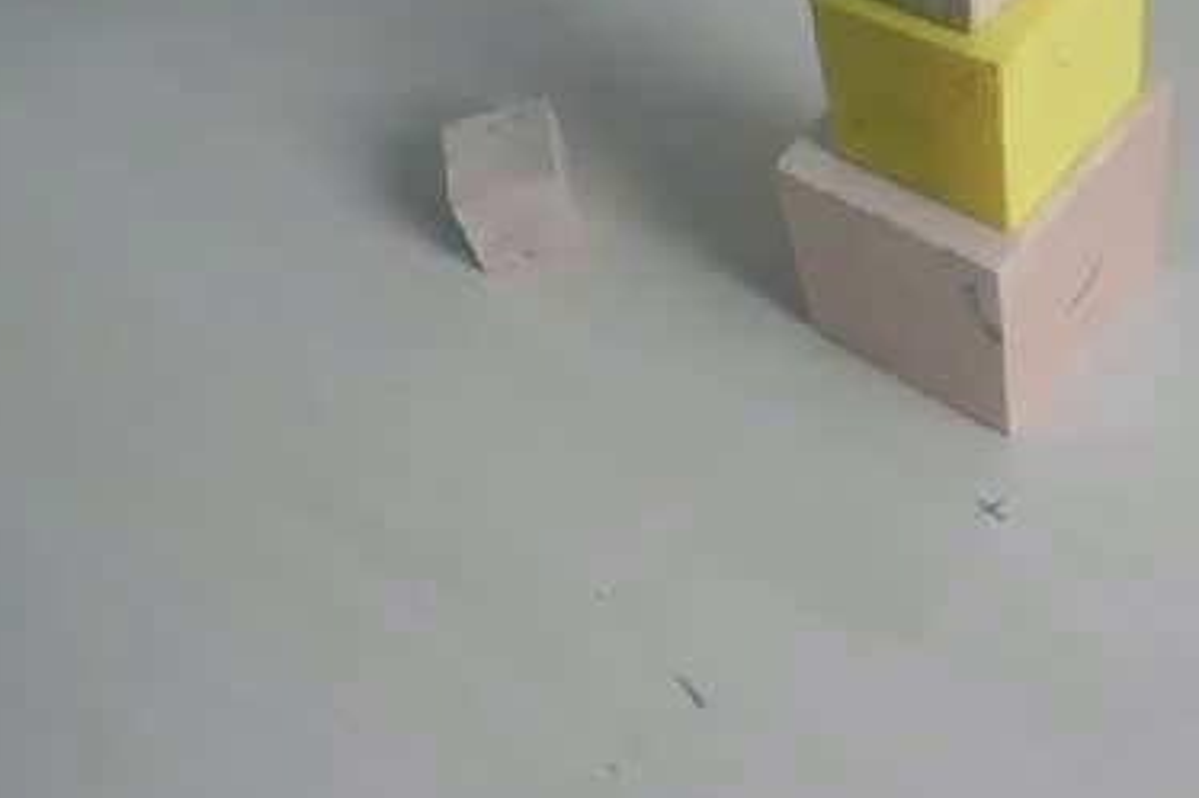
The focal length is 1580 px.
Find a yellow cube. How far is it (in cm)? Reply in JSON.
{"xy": [985, 113], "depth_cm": 39.5}
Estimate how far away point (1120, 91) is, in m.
0.43
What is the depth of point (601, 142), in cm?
60.7
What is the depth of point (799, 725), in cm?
45.9
